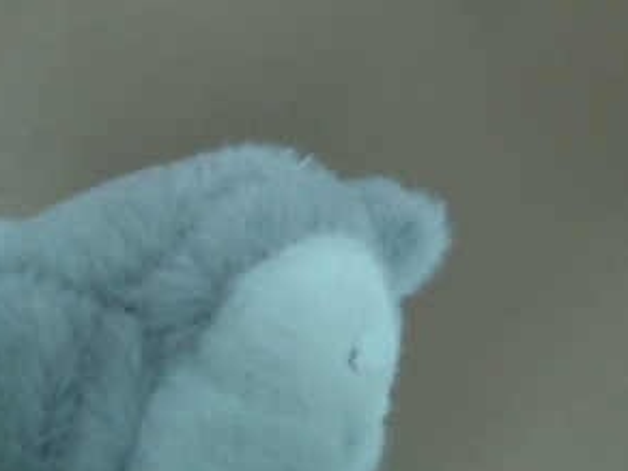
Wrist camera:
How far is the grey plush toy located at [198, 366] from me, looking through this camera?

Maybe 4.2 inches.

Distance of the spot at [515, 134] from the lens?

That's 16.5 inches.

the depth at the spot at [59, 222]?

It's roughly 5.0 inches from the lens.

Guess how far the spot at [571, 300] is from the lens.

Approximately 18.1 inches.

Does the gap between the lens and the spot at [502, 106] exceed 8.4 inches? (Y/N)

Y

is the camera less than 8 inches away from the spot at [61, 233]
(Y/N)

Y

